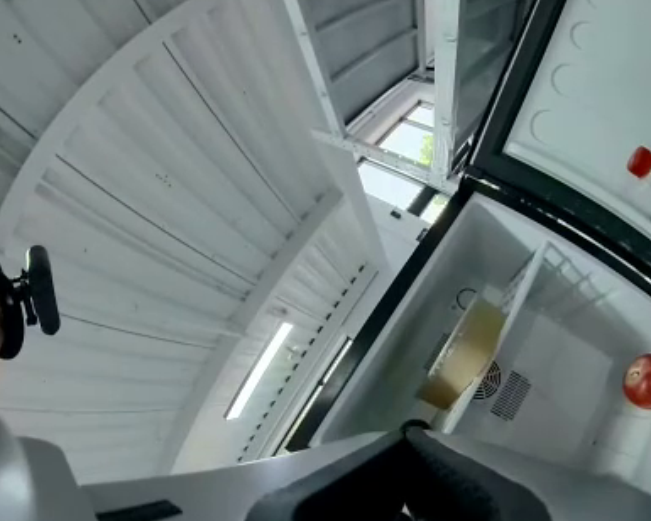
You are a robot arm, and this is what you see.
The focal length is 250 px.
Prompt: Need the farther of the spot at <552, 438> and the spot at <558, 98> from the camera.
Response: the spot at <552, 438>

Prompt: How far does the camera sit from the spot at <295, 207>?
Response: 8.2 ft

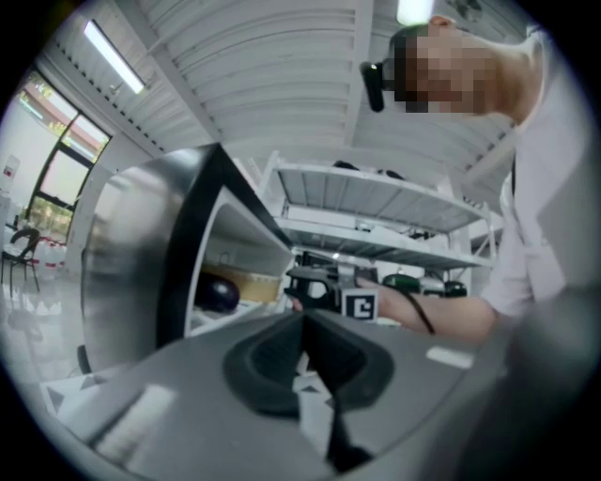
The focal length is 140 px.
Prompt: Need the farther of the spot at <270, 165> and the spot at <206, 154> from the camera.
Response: the spot at <270, 165>

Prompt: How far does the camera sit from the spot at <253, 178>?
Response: 17.7 ft

